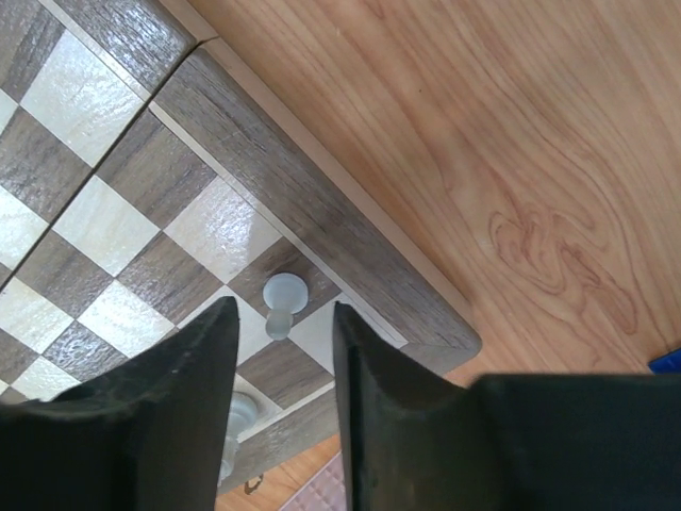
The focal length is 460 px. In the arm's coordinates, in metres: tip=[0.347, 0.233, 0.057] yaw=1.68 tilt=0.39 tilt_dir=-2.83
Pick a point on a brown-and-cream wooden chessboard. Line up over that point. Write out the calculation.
Brown-and-cream wooden chessboard: pixel (322, 241)
Spot straight below the gripper: (288, 286)
Gap right in the image ≈ 0.012 m
Gap up in the image ≈ 0.017 m
Image right, in the arm's axes = (cos(yaw), sin(yaw)) = (cos(1.68), sin(1.68)) = (-0.109, 0.994)
Image up, in the arm's axes = (-sin(yaw), cos(yaw)) = (-0.994, -0.109)
Move = gap right × image right + gap up × image up = 0.012 × (-0.109, 0.994) + 0.017 × (-0.994, -0.109) = (-0.018, 0.010) m
New position = tip + move = (0.347, 0.233) + (-0.018, 0.010) = (0.329, 0.243) m
Length of the move = √((-0.018)² + 0.010²) = 0.021 m
Lined up before the move (within 0.02 m)? 0.021 ≥ 0.02, so no
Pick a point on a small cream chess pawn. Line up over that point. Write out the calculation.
Small cream chess pawn: pixel (283, 294)
Spot straight below the gripper: (288, 286)
Gap right in the image ≈ -0.002 m
Gap up in the image ≈ -0.004 m
Image right, in the arm's axes = (cos(yaw), sin(yaw)) = (cos(1.68), sin(1.68)) = (-0.109, 0.994)
Image up, in the arm's axes = (-sin(yaw), cos(yaw)) = (-0.994, -0.109)
Move = gap right × image right + gap up × image up = -0.002 × (-0.109, 0.994) + (-0.004) × (-0.994, -0.109) = (0.004, -0.002) m
New position = tip + move = (0.347, 0.233) + (0.004, -0.002) = (0.351, 0.231) m
Length of the move = √(0.004² + (-0.002)²) = 0.004 m
Lined up before the move (within 0.02 m)? 0.004 < 0.02, so yes
